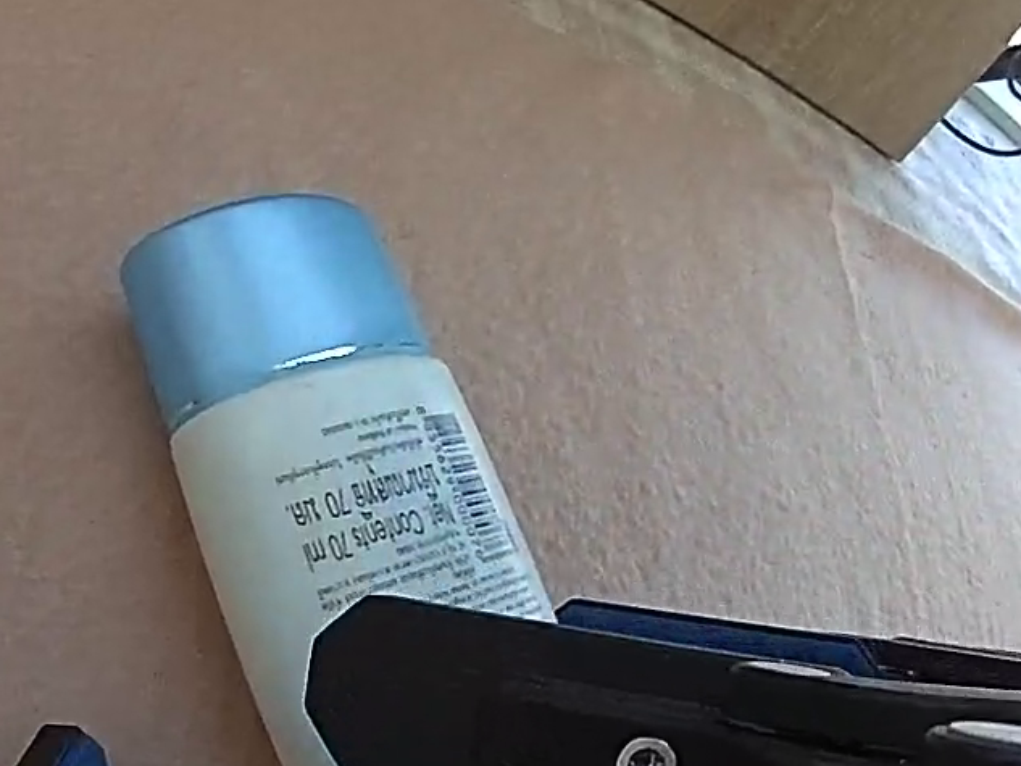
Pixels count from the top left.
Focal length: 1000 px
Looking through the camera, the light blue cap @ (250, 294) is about 0.134 m away.
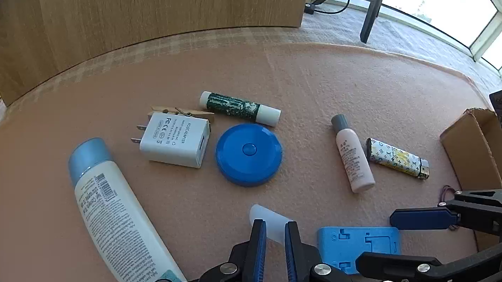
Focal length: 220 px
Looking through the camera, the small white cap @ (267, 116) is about 0.176 m away.
